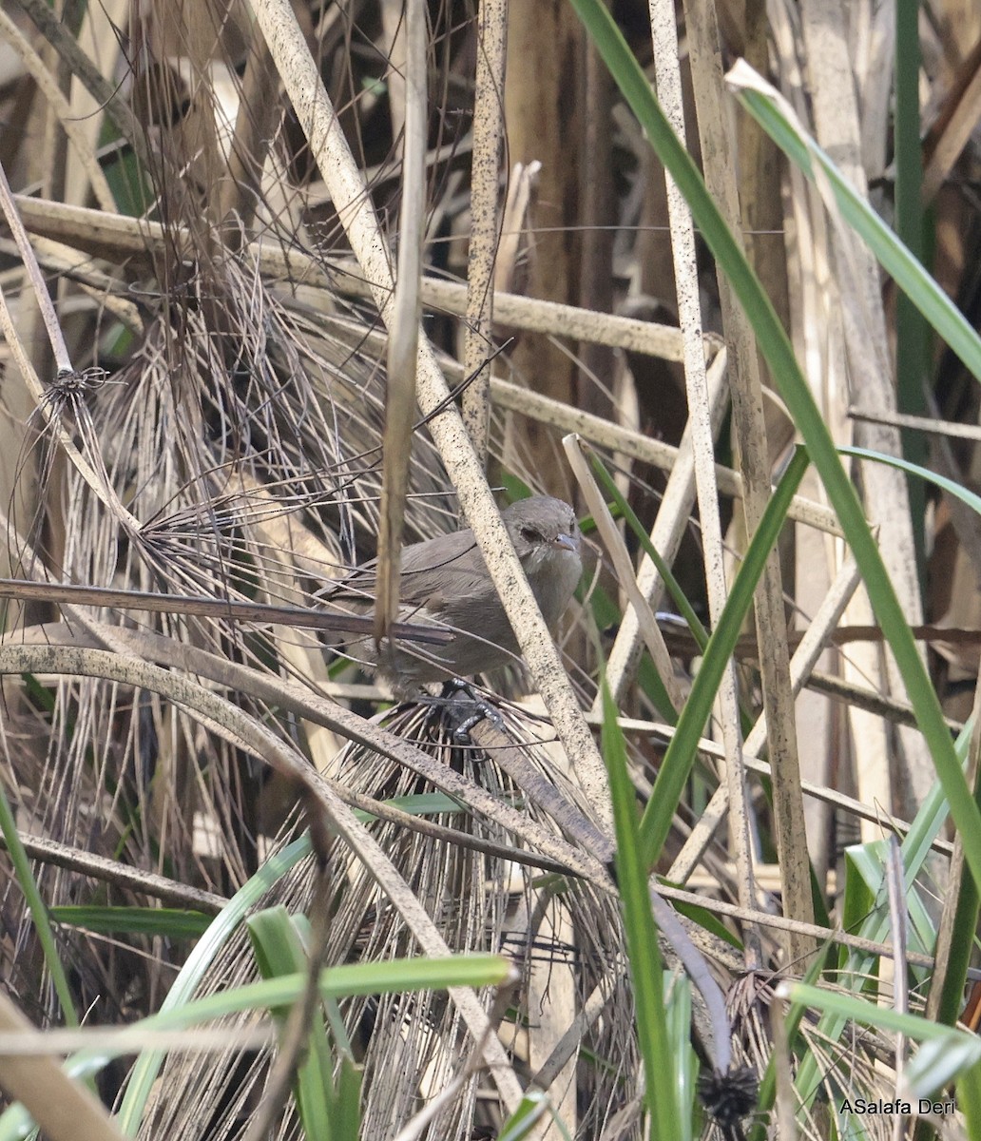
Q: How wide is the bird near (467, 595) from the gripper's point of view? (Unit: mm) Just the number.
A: 58
